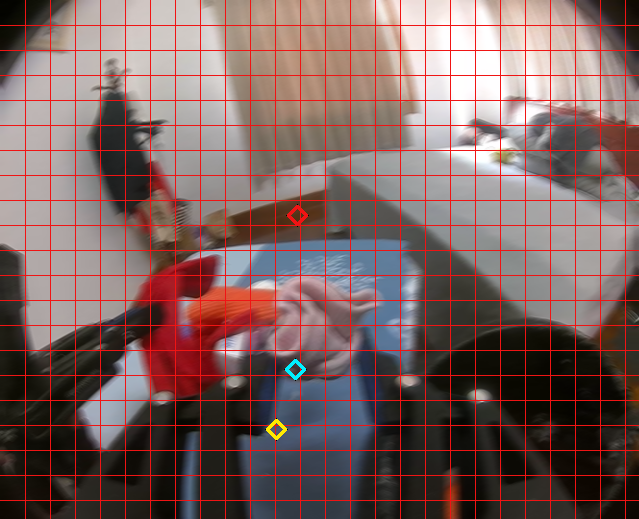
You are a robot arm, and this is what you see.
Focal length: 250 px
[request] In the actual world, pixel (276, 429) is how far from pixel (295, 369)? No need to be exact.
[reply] 182 millimetres
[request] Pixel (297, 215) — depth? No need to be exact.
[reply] 2299 millimetres
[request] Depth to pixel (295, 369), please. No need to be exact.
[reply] 96 millimetres
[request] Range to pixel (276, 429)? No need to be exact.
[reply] 220 millimetres
